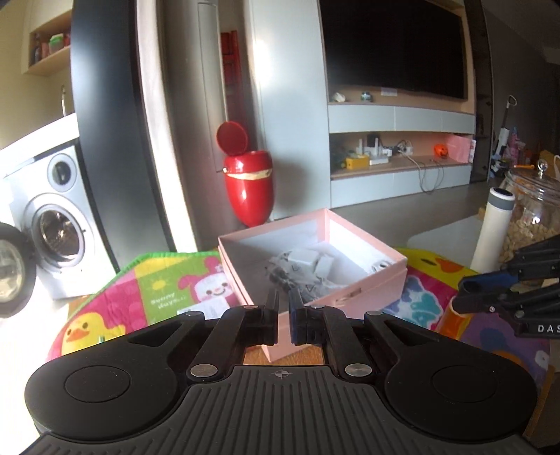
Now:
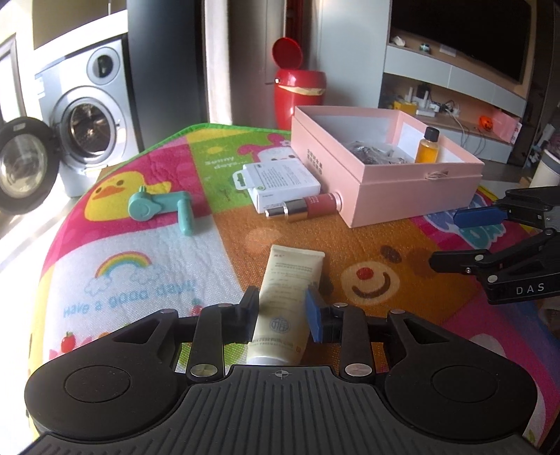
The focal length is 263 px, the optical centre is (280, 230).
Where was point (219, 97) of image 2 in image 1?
[173, 196]
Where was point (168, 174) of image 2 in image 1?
[122, 316]
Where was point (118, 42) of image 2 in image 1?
[72, 148]
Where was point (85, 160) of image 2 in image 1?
[59, 264]
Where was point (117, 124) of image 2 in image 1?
[84, 230]
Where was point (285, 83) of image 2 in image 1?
[234, 170]
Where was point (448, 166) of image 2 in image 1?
[360, 283]
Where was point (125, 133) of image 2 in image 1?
[93, 238]
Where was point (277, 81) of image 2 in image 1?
[225, 170]
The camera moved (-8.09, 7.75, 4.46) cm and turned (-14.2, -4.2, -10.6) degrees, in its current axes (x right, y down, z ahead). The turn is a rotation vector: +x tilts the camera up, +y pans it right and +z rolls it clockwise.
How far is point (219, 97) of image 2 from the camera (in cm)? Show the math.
In image 1: (173, 196)
Lens distortion: too large to triangulate
Depth ≈ 104.7 cm
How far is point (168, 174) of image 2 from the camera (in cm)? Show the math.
In image 1: (122, 316)
Lens distortion: too large to triangulate
Depth ≈ 33.2 cm
